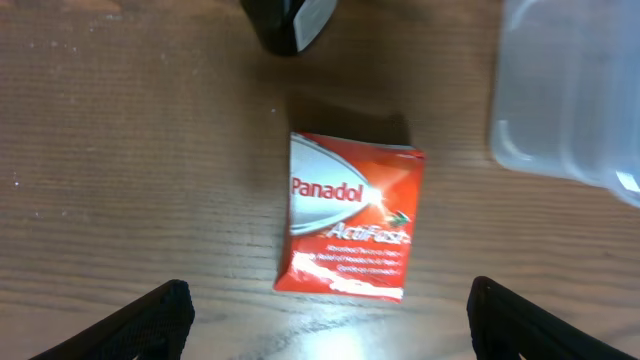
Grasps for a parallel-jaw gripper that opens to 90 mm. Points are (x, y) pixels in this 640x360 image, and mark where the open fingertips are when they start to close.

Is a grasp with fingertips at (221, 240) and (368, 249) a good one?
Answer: No

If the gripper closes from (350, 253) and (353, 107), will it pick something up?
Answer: No

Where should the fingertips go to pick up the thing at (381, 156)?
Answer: [[271, 203], [418, 220]]

